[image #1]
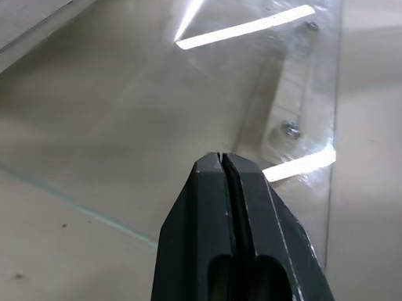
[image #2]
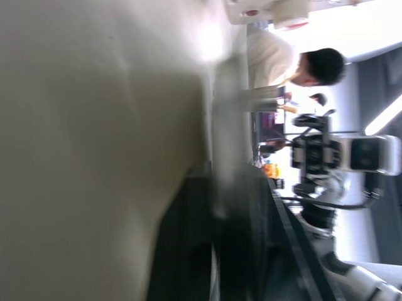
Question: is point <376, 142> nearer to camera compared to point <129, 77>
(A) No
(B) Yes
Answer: A

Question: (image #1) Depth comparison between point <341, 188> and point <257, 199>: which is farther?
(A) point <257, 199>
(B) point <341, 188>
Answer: B

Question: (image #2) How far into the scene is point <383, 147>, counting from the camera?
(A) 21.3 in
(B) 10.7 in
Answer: B

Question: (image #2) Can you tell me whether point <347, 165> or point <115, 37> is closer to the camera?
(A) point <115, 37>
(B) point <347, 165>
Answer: A

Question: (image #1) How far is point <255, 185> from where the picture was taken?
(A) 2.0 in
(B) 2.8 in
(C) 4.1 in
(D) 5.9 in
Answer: B

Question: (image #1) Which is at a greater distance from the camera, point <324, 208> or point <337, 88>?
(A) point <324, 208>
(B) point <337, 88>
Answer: B

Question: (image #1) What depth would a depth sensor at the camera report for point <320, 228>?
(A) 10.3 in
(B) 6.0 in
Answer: B

